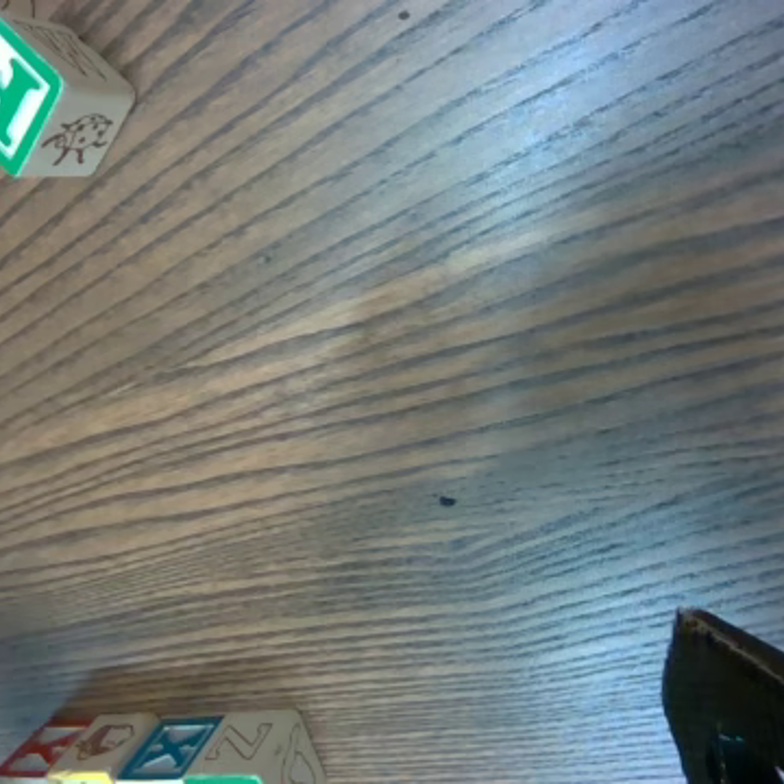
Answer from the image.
The block near (38,99) — how far ahead of the fingertips along the approach axis? Measure in metres. Roughly is fine.
Still 0.11 m.
Horizontal alignment with the block near (38,99) requires moving which way, left or right?
I'd say left.
In the image, to point at the block near (38,99), up or down for the end effector?
Looks like up.
